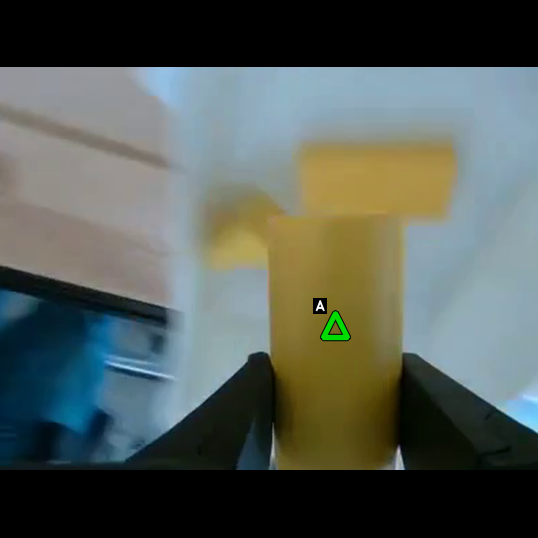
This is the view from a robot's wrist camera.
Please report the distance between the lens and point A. about 8.8 cm
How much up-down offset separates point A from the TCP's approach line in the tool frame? up 2.0 cm
